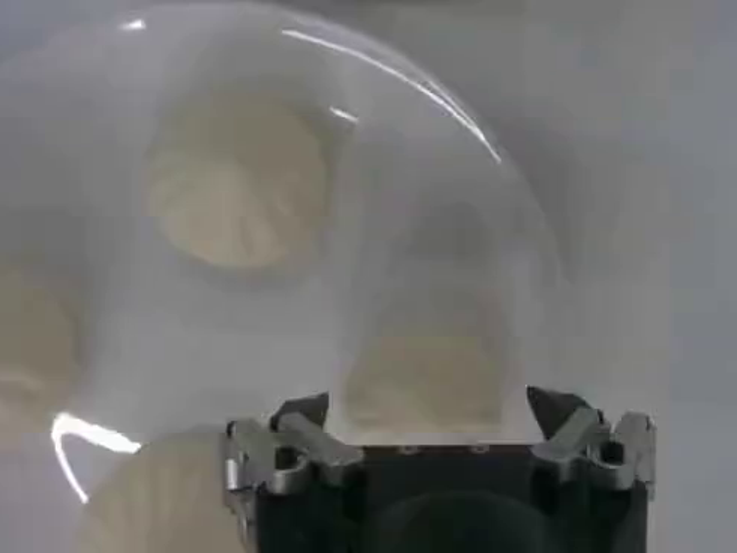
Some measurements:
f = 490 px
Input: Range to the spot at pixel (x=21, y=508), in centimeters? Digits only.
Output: 22.6
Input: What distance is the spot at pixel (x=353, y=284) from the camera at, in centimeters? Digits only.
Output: 24.3
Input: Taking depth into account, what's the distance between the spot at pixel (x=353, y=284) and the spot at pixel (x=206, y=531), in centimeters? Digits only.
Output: 12.7
